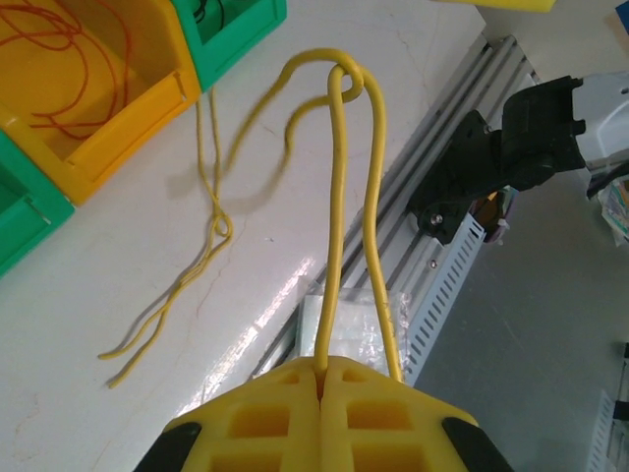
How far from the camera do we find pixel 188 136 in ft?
1.009

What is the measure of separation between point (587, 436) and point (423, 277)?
1.248ft

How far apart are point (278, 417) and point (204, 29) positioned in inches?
13.30

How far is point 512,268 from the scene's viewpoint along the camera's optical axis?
1.676ft

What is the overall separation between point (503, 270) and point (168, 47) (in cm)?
45.5

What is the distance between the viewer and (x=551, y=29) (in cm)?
59.0

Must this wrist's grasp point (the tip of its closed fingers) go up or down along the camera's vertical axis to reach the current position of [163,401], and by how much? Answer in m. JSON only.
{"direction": "down", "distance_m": 0.081}

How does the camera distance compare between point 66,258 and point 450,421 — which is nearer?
point 450,421

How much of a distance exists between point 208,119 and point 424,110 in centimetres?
27.2

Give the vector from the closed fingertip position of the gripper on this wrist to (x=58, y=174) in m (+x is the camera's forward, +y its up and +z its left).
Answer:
(0.117, 0.068, 0.143)

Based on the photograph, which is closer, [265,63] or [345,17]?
[265,63]

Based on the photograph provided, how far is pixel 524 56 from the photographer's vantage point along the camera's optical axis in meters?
0.632

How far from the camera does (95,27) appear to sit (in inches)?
10.71

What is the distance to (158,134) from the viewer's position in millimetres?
296

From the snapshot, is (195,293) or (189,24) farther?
(195,293)

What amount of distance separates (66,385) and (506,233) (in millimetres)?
509

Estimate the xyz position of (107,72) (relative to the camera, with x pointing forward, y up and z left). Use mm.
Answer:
(279, 119, 151)

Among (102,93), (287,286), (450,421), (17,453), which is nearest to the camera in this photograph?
(450,421)

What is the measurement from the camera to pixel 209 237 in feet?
0.981

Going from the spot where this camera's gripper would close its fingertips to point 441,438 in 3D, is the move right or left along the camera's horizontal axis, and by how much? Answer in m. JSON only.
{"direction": "right", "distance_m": 0.018}

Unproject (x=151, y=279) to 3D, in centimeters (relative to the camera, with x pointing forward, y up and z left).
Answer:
(27.6, -3.2, 11.7)

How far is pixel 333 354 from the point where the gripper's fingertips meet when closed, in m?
0.255

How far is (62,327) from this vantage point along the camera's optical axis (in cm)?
24.3

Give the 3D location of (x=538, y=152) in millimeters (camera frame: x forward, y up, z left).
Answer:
(357, 77, -208)

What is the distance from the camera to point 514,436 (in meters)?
0.458

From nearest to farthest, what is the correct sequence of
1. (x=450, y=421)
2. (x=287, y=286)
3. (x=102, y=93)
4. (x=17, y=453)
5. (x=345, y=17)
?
(x=450, y=421) → (x=17, y=453) → (x=102, y=93) → (x=287, y=286) → (x=345, y=17)

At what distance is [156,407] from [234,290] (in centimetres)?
9.7
